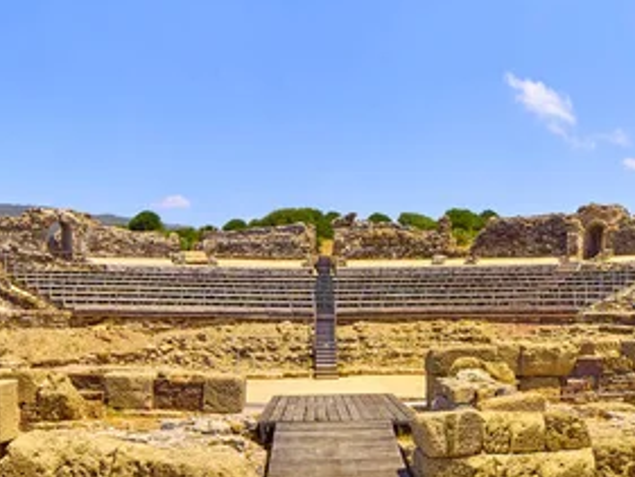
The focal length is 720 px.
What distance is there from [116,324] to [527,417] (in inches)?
617

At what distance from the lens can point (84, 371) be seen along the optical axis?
12.5m

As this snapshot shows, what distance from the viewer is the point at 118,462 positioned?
792 cm

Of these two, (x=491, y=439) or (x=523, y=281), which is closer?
(x=491, y=439)

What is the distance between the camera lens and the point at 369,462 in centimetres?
875

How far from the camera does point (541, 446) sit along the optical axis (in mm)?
7841

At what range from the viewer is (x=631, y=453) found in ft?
26.3

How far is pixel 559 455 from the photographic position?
308 inches

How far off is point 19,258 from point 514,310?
16.4 metres

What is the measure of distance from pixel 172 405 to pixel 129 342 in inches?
272

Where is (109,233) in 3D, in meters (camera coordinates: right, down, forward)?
(-8.69, -0.17, 30.25)

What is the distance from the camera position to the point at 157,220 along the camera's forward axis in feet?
156

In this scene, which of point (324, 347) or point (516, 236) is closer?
point (324, 347)

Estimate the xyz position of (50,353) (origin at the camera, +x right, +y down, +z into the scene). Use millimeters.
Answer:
(-6445, 2795, 17463)

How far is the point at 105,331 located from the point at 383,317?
7.83 m

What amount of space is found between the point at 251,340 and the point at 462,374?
8.17 meters

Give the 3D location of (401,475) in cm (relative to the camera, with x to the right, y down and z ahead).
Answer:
(96, 273, 830)

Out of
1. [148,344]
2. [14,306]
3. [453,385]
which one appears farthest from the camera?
[14,306]

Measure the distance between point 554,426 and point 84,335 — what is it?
47.2 feet

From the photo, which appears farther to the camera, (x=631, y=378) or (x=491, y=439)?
(x=631, y=378)

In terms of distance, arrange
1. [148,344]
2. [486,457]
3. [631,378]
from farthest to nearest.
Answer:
[148,344], [631,378], [486,457]

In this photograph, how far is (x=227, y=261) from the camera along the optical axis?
31.3 meters

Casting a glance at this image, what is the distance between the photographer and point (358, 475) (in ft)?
27.2
